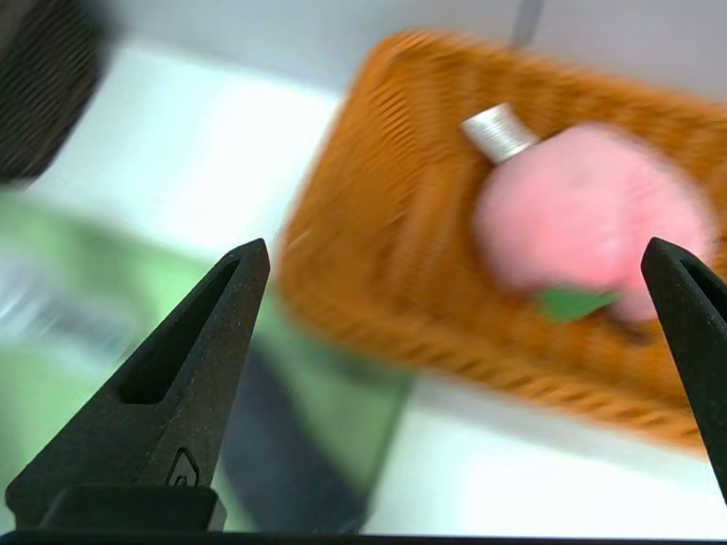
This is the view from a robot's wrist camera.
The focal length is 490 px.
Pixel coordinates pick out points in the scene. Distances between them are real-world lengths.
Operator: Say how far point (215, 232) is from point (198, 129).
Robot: 0.093 m
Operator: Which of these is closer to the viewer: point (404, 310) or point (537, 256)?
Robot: point (537, 256)
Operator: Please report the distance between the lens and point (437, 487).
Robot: 0.282 m
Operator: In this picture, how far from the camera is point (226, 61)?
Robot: 0.420 m
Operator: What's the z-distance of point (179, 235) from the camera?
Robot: 0.360 m
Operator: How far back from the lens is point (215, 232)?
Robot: 0.360 m
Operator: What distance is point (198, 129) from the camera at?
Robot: 0.397 m
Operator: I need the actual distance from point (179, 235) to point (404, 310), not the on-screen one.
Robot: 0.170 m
